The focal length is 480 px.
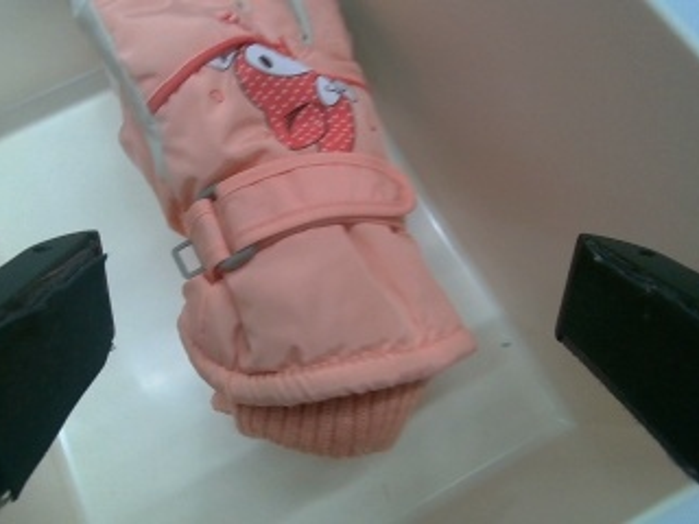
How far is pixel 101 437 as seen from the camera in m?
0.194

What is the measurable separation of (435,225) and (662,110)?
12.7 cm

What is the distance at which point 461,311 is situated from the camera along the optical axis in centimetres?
22.4

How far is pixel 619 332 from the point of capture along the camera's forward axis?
8.2cm

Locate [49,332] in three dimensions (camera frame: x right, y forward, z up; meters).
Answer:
(-0.046, 0.068, -0.011)

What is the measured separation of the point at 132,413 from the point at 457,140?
7.09 inches

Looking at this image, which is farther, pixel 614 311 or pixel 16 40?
pixel 16 40

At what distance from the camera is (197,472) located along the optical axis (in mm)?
194

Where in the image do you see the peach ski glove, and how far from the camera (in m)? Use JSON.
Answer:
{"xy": [300, 252], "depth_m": 0.130}

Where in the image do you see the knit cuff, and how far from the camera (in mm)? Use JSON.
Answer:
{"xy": [328, 420], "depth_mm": 134}

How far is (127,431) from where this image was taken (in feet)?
0.643

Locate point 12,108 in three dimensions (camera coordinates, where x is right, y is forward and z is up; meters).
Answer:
(-0.174, 0.227, 0.079)

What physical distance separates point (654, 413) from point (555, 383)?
14.3cm

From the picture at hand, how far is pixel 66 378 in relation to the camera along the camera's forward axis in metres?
0.073

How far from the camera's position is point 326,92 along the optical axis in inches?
5.99

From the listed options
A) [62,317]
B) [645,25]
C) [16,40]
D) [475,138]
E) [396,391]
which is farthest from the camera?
[16,40]

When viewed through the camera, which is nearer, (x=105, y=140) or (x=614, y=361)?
(x=614, y=361)

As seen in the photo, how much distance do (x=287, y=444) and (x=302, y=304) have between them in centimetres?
4.3

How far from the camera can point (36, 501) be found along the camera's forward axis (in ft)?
0.576
